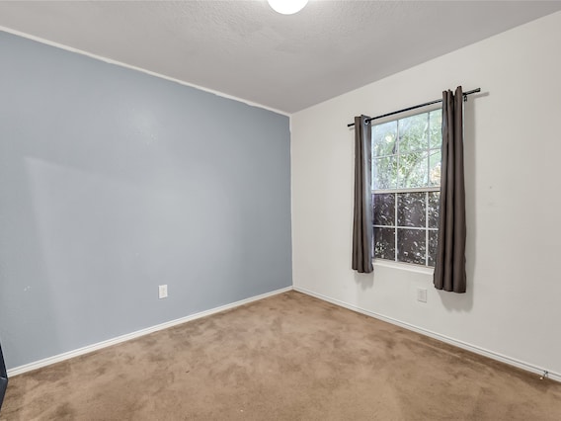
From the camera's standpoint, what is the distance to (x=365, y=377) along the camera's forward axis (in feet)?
5.96

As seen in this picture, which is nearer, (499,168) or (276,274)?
(499,168)

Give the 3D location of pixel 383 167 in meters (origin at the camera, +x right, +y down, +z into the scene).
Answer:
(1.04, -0.43, 2.74)

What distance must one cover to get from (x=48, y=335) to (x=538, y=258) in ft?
11.5

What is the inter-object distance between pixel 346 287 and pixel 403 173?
1.34 m

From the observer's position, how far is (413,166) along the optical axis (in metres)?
2.53

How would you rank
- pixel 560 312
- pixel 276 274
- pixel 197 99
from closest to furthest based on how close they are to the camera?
pixel 560 312 < pixel 197 99 < pixel 276 274

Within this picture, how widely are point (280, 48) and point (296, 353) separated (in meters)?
2.37

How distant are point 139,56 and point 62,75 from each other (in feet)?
1.89

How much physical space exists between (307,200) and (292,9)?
2134 millimetres

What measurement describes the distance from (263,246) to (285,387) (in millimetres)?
1730

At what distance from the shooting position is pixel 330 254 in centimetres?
317

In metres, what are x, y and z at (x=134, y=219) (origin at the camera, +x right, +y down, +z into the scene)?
(-1.28, 0.08, 2.29)

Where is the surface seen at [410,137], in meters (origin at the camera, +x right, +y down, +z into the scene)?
(1.21, -0.68, 2.55)

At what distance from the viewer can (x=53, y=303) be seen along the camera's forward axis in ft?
6.28

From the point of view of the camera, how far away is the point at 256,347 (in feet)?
7.14

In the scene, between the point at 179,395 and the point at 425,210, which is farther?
the point at 425,210

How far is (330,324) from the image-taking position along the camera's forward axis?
2.59 metres

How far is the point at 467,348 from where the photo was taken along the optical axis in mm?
2170

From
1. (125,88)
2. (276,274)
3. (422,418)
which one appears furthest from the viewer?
(276,274)

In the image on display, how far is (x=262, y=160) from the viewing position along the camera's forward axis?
128 inches

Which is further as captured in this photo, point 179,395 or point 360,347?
point 360,347

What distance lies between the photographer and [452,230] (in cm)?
212
